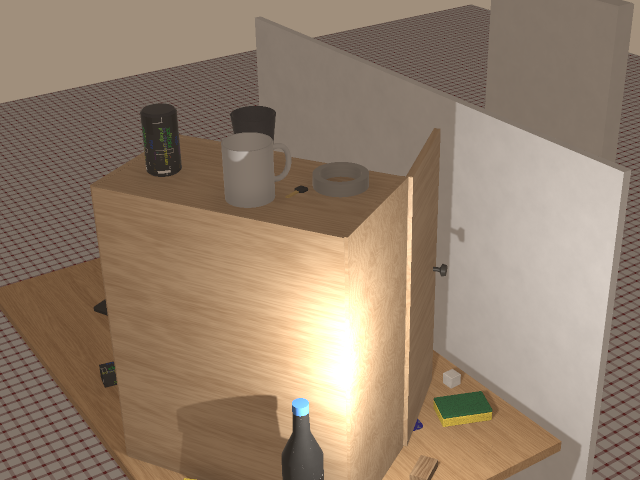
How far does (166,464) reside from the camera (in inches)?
82.67

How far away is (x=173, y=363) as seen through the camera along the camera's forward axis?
196.2cm

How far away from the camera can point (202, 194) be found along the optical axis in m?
1.818

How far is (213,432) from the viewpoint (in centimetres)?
199.5

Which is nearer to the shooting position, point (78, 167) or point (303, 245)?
point (303, 245)

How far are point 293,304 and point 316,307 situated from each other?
0.045 meters

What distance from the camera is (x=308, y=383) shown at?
5.996 ft

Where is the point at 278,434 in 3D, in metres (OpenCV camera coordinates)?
(-0.078, 0.364, 1.917)

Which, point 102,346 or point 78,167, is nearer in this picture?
point 102,346

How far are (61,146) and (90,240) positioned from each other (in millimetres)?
1200

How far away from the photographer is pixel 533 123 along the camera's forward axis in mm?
3455

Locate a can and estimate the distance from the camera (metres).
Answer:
(161, 139), 1.852 metres

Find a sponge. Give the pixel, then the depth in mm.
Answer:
(462, 408), 2219 mm

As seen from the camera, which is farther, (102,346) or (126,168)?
(102,346)

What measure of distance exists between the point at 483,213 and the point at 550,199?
22.4 cm

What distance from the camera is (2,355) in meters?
3.810

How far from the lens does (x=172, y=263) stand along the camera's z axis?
1.850 metres

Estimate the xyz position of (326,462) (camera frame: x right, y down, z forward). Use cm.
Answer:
(1.2, 41.1, 189.2)

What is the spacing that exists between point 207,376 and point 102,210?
0.368m
